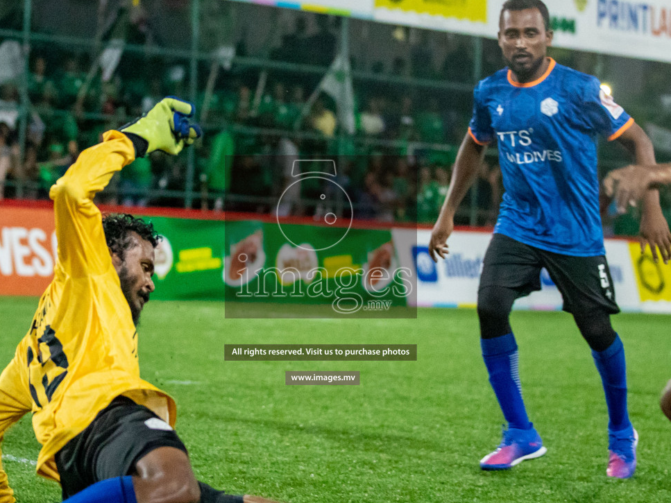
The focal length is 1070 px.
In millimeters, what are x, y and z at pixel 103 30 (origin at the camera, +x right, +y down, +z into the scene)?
(-3860, -3674, 17811)

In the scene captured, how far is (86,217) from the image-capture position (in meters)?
3.16

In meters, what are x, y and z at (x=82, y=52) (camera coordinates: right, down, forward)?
(-4.48, -3.52, 18.91)

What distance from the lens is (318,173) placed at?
18.8 meters

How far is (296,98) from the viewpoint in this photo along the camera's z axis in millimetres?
19652

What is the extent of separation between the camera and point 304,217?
15.8 m

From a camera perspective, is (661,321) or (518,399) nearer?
(518,399)

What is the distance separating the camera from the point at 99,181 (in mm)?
3143

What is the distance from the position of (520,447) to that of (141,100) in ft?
45.1

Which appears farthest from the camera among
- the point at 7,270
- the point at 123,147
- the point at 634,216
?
the point at 634,216

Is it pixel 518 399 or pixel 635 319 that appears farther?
pixel 635 319

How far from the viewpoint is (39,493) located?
4319 mm

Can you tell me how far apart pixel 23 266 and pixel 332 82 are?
24.2 feet

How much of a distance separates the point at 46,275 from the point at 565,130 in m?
9.47

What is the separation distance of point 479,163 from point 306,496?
2172 mm

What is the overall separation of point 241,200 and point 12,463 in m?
12.5

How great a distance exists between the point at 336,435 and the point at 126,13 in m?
13.7

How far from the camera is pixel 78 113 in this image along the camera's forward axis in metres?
16.4

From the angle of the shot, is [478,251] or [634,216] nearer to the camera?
[478,251]

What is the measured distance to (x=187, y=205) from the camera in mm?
16781

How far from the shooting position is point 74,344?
3.21 m

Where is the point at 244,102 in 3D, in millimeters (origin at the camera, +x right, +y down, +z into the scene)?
(-1540, -2525, 18120)

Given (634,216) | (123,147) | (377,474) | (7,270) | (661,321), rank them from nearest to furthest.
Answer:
(123,147)
(377,474)
(7,270)
(661,321)
(634,216)
